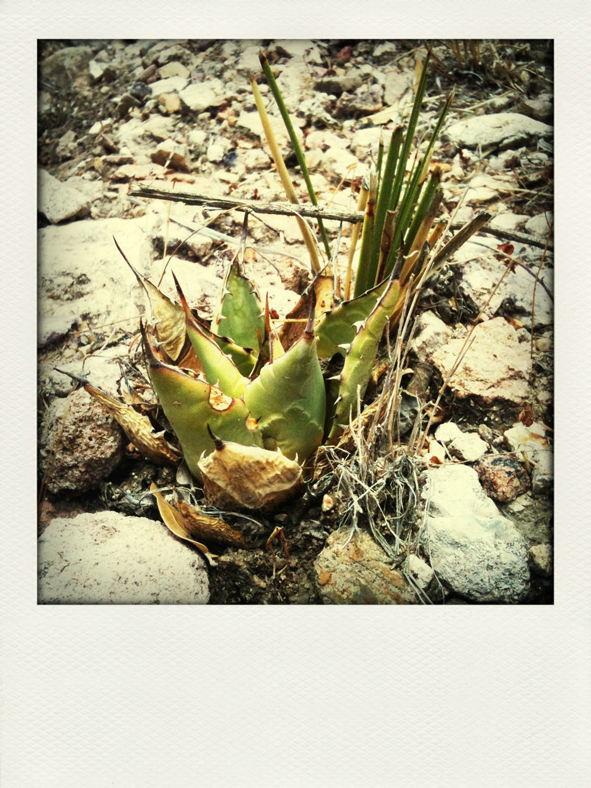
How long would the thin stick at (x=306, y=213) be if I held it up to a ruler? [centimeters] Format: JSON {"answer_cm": 32.8}
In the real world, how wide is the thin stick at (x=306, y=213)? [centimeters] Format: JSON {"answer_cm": 0.7}
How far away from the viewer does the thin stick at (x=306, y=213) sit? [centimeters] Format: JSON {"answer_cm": 66.2}
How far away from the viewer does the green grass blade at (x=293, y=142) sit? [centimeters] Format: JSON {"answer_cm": 62.4}
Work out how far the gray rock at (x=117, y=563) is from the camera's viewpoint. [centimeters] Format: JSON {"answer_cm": 62.9}
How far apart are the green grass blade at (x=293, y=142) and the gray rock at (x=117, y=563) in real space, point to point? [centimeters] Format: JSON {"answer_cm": 33.2}
